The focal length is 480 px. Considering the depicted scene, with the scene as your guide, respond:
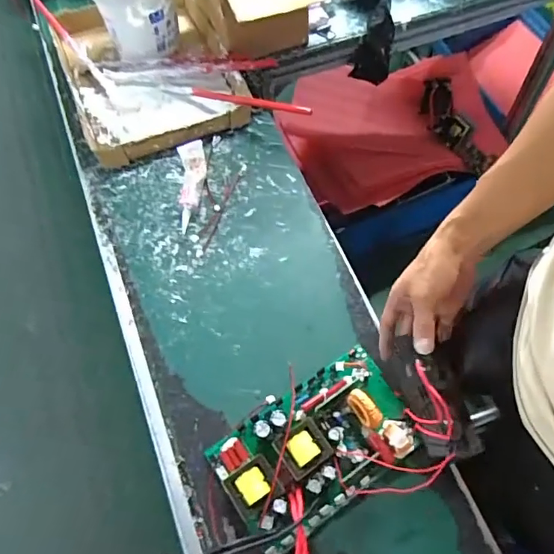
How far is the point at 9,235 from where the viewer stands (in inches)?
28.45

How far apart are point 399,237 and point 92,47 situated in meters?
0.95

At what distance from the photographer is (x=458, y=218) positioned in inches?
18.21

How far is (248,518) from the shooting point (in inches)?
18.55

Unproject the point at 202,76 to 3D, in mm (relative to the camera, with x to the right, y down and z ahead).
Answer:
(-119, -324, 800)

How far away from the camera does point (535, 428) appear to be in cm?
41.6

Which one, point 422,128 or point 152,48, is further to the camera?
point 422,128

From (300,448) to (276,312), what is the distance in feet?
0.58

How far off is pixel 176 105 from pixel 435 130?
751mm

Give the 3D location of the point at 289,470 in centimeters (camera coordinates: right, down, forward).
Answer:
(1.4, 19.6, 49.0)

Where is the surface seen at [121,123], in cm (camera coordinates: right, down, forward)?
(-23.4, -23.3, 76.3)

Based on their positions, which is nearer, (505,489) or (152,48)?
(505,489)

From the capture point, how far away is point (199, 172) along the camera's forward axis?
67.6 centimetres

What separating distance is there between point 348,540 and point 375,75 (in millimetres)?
782

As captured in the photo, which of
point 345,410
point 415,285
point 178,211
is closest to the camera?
point 415,285

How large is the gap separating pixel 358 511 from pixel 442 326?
0.710 ft

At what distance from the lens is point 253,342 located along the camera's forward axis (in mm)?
595

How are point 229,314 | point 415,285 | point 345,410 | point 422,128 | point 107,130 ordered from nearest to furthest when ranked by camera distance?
point 415,285, point 345,410, point 229,314, point 107,130, point 422,128

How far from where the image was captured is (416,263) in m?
0.49

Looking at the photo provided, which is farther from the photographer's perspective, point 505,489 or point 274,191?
point 274,191

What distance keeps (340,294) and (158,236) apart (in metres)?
0.25

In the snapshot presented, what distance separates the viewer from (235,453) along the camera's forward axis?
0.51 metres

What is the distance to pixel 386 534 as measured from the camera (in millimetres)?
486
